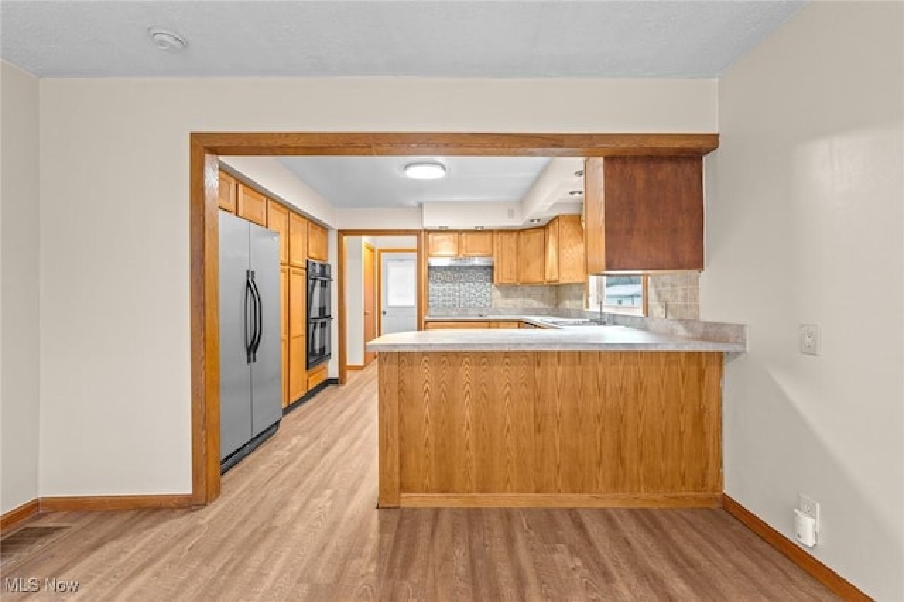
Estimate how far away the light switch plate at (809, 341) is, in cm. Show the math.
Edges: (809, 323), (809, 355)
Real size ≈ 12.7 cm
Size in pixels = 355 − 323 = 32 px
Focal length ≈ 480 px
Distance from the camera = focal length × real size / size in pixels = 480 × 12.7 / 32 = 190.5 cm
